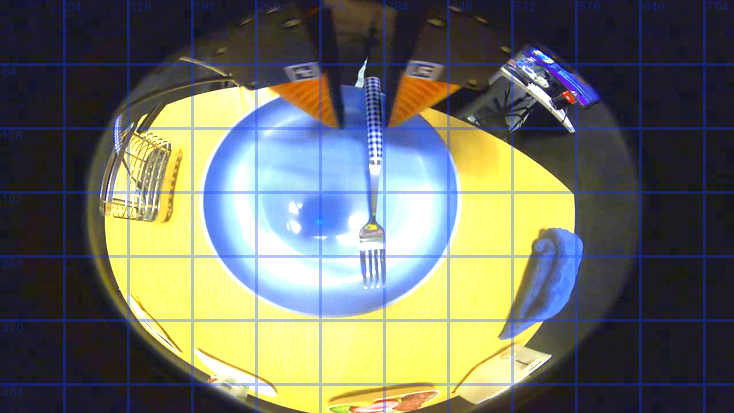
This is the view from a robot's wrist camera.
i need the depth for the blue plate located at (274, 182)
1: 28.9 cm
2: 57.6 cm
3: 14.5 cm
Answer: 3
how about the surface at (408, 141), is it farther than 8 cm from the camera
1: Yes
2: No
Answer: 1
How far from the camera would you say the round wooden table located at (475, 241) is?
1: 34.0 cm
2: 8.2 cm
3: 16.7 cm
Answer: 3
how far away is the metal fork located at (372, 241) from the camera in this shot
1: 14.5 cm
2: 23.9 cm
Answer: 1
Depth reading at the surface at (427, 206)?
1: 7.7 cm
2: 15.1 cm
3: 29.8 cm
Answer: 2
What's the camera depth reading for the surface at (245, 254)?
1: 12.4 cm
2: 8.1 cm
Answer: 1
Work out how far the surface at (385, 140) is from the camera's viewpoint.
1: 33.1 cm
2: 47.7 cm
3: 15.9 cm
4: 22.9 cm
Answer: 3
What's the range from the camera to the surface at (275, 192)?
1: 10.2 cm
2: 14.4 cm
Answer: 2
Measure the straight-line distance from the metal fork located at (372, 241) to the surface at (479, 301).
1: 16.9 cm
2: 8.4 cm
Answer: 1
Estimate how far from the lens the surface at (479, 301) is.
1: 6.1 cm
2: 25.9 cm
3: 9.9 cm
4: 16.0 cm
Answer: 4
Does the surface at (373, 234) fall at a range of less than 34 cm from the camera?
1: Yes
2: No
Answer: 1
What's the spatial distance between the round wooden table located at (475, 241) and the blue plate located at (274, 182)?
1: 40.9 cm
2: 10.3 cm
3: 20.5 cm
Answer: 3
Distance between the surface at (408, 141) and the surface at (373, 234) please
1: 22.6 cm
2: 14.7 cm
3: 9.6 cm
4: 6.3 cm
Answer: 3
